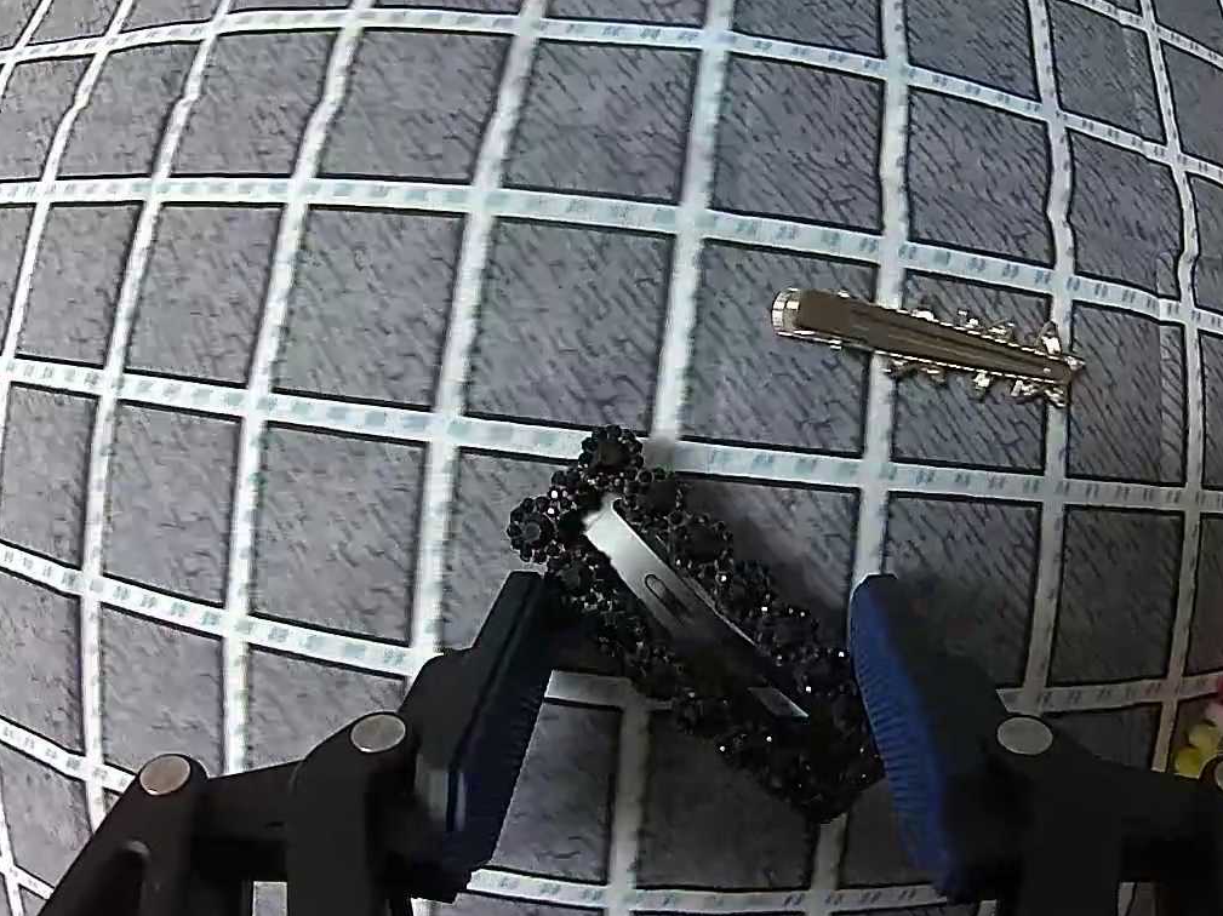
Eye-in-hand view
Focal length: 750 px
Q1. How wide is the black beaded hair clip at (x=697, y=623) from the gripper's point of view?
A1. 1.0 inches

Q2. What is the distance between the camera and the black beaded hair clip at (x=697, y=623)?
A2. 4.0 inches

